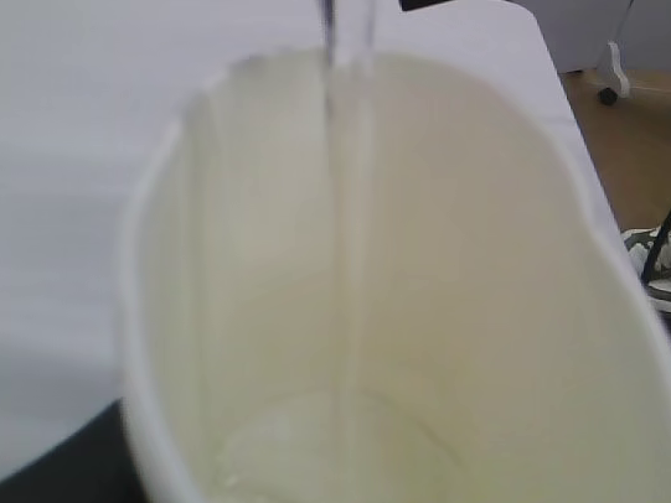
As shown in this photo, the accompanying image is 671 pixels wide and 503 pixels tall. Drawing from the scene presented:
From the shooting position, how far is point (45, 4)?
15.62 inches

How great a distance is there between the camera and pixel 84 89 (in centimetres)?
32.7

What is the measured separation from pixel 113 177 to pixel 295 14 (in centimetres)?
20.5

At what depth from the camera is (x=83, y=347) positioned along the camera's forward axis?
0.689 feet

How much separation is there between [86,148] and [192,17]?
0.154 meters

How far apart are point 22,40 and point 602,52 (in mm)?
1648

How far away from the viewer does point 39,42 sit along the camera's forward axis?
0.360 meters

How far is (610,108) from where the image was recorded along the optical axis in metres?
1.641

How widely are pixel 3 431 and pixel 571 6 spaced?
169.9cm

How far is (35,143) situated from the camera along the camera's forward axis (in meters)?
0.290

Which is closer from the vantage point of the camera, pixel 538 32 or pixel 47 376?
pixel 47 376

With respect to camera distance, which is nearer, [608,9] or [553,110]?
[553,110]

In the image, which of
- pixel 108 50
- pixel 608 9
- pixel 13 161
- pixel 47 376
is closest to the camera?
pixel 47 376

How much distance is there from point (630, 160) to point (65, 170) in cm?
146.9

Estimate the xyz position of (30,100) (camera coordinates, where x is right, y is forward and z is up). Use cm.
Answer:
(-15.9, 31.5, 7.9)

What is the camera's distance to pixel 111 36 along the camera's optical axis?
373 mm

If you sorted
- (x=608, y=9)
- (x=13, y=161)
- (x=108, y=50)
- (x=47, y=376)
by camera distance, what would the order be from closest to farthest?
(x=47, y=376)
(x=13, y=161)
(x=108, y=50)
(x=608, y=9)

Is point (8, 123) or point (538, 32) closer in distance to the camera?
point (8, 123)

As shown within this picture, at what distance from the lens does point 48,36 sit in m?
0.367

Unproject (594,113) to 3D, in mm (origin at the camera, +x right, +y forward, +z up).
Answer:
(686, 1616, 367)

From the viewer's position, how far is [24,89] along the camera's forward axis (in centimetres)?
32.2

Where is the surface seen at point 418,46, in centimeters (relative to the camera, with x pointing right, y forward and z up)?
(5.4, 39.4, 13.4)

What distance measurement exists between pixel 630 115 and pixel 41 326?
1.705 meters
